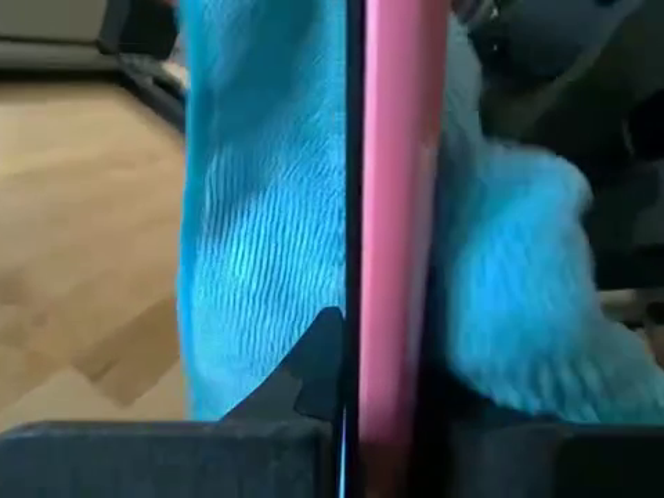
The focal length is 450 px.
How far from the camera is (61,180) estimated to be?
1.311ft

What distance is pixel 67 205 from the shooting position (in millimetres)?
380

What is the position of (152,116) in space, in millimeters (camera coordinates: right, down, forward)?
(-243, -179, 598)

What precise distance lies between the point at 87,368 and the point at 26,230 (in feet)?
0.44

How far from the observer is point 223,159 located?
0.11 meters

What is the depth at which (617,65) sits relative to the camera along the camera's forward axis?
10.5 centimetres

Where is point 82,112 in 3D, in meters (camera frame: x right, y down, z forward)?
(-0.288, -0.157, 0.504)

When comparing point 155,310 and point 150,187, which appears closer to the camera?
point 155,310

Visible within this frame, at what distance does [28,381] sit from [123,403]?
5.5 cm

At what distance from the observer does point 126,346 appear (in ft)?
1.01

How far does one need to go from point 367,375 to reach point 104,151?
49.6 cm

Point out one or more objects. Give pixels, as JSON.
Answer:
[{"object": "cloth", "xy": [251, 237]}]

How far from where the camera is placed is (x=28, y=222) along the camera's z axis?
1.119 ft

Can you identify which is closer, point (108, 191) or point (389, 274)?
point (389, 274)

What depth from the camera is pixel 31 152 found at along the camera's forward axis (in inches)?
15.88

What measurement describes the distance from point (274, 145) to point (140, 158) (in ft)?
1.46

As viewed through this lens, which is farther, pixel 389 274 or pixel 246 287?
pixel 246 287

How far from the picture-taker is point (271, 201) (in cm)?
11.4
